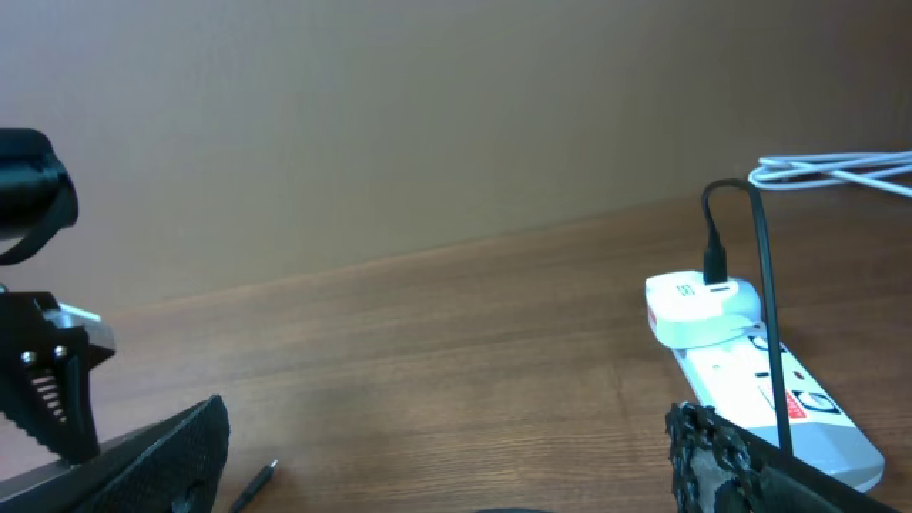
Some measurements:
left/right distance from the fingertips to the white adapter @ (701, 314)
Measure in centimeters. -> right: 16.8 centimeters
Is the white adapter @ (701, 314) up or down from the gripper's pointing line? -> down
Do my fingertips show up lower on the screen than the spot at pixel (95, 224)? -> yes
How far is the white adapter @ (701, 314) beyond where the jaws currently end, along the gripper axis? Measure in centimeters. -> ~19.7 centimeters
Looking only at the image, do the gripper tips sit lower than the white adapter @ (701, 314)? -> yes
